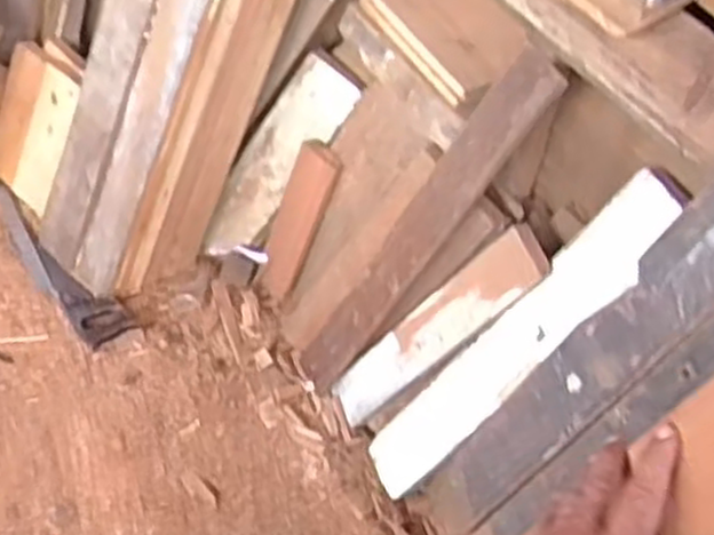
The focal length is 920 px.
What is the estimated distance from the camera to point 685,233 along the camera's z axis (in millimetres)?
1020

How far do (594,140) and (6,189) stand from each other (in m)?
1.134

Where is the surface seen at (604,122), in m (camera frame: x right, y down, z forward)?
(0.342, -0.200, 1.275)

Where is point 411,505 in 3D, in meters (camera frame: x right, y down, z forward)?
(0.093, 0.408, 1.569)

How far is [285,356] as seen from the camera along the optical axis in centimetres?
165.0

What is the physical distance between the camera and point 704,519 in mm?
544

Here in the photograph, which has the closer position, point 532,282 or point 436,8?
point 532,282

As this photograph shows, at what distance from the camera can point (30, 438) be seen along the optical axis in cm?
149.4

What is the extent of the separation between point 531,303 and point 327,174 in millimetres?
459

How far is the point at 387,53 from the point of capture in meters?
1.406

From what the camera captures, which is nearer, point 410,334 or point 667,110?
point 667,110

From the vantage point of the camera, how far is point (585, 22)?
41.79 inches

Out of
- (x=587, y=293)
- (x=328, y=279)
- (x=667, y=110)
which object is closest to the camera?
(x=667, y=110)

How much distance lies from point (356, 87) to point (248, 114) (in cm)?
20.2

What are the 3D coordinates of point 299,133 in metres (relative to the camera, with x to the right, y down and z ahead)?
(-0.101, -0.236, 1.601)

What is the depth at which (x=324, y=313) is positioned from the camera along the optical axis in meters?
1.589

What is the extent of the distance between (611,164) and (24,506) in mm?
1045

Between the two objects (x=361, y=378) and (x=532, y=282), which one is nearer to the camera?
(x=532, y=282)

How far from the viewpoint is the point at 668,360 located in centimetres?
109.8

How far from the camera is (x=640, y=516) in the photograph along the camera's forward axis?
0.543 m

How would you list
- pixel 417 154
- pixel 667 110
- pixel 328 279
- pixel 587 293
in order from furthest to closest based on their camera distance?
pixel 328 279 → pixel 417 154 → pixel 587 293 → pixel 667 110

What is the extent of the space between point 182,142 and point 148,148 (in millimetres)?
59

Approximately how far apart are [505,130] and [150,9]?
0.576 m
